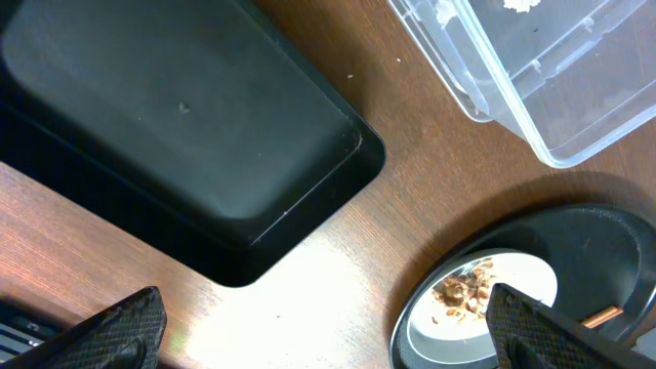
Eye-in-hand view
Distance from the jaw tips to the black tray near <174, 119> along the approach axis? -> 18.8 cm
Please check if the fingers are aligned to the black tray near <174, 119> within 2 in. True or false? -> false
